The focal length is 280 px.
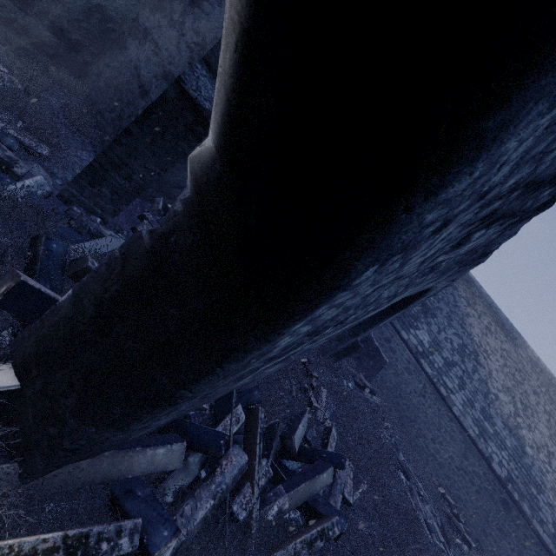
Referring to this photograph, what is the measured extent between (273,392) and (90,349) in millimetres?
3491

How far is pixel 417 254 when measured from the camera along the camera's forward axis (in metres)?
1.29

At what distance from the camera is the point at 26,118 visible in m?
3.50

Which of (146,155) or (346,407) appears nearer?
(146,155)

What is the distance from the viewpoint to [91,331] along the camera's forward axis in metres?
1.50

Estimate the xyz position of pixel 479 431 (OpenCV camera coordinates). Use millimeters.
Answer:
(9502, 7213, 13078)

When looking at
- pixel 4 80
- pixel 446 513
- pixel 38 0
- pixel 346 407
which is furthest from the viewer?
pixel 446 513

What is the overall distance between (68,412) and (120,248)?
917 mm

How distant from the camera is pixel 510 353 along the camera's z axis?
16703 millimetres

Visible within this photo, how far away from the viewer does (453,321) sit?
1608 centimetres

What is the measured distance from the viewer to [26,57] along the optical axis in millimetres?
4172

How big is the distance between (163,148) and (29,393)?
285 cm

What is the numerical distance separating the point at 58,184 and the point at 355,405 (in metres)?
9.11

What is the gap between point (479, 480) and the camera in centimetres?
1267

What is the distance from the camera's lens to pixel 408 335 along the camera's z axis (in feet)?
46.9

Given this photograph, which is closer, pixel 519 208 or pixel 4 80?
pixel 519 208

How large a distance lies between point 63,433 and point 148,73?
5416 millimetres

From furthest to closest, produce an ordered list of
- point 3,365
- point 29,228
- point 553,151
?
point 29,228
point 3,365
point 553,151

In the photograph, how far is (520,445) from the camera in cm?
1357

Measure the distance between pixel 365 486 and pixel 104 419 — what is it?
18.3ft

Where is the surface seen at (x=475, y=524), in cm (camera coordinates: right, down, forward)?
(893, 1112, 1255)

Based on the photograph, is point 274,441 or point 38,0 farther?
point 38,0

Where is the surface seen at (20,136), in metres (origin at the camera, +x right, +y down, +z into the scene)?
(-2.99, -1.64, 3.23)
